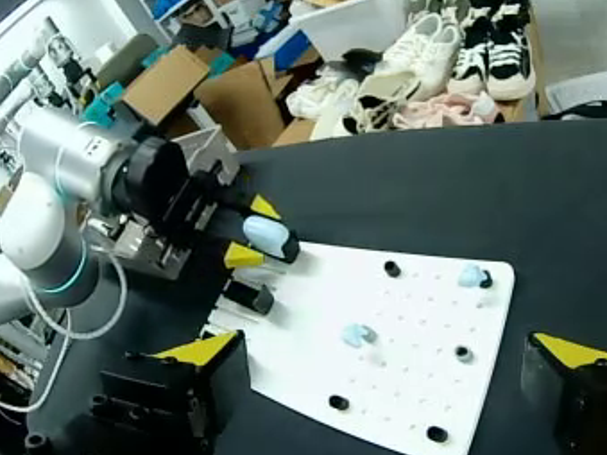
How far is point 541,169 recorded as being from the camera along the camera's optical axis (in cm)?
29.5

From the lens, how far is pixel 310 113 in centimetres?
108.9

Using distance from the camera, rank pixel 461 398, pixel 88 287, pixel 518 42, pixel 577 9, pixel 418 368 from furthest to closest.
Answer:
1. pixel 577 9
2. pixel 518 42
3. pixel 88 287
4. pixel 418 368
5. pixel 461 398

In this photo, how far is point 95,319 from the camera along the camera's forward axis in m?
0.594

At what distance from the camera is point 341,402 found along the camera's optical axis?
262 millimetres

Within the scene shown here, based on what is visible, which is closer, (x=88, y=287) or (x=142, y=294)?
(x=88, y=287)

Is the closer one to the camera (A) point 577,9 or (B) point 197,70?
(B) point 197,70

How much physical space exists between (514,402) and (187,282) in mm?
417

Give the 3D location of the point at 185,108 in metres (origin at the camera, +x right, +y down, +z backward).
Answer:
(-0.534, -0.500, -1.540)

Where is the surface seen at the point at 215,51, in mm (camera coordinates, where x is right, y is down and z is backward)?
(-899, -1623, -3244)

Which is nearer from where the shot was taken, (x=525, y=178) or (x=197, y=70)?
(x=525, y=178)

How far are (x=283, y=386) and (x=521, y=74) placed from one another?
30.43 inches

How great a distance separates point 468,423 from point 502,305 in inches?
3.54

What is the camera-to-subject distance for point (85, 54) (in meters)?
3.690

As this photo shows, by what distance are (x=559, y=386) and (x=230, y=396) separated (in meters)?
0.083

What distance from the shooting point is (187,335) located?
16.90 inches

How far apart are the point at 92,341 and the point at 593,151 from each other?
29.61 inches

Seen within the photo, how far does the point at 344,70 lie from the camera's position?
1047mm

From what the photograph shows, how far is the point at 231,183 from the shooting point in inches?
23.49

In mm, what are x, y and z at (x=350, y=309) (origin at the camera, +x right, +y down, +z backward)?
(38, 70, -316)

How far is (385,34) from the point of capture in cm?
110.5

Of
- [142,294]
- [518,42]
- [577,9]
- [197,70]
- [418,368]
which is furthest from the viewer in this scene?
[577,9]

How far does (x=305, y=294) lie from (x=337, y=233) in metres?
0.077
